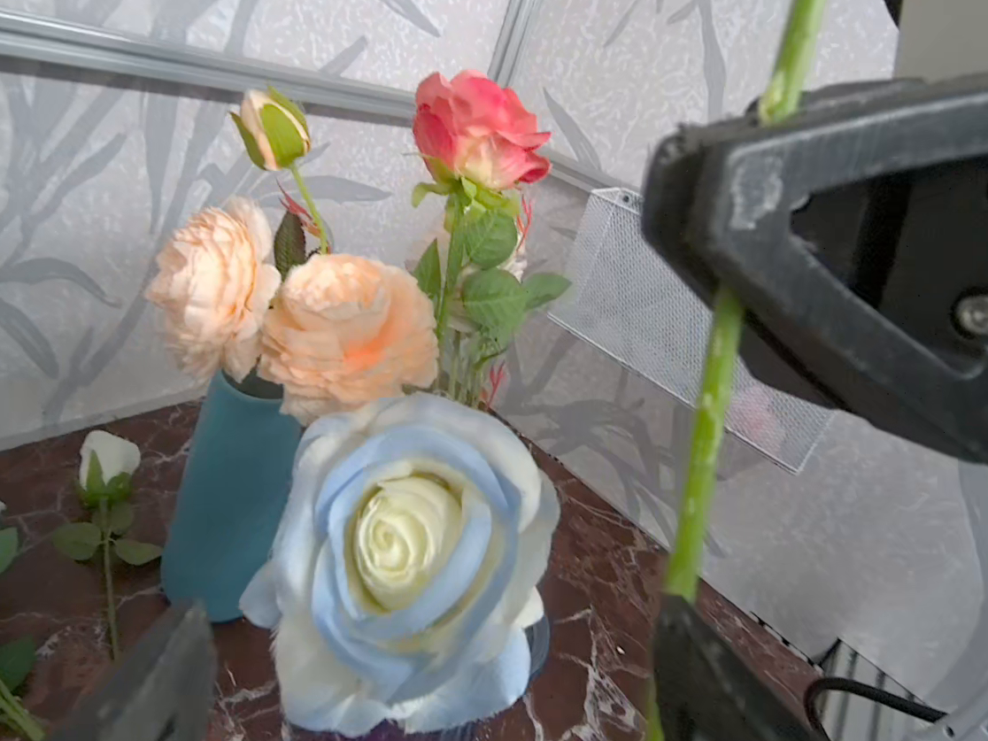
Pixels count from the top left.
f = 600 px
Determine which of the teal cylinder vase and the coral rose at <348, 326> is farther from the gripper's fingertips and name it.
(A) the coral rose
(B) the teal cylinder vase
B

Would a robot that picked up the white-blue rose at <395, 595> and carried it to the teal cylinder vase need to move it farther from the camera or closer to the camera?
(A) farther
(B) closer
A

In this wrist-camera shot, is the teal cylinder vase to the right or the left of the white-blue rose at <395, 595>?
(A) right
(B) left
B

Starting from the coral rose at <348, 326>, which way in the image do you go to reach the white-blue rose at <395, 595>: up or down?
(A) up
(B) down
B

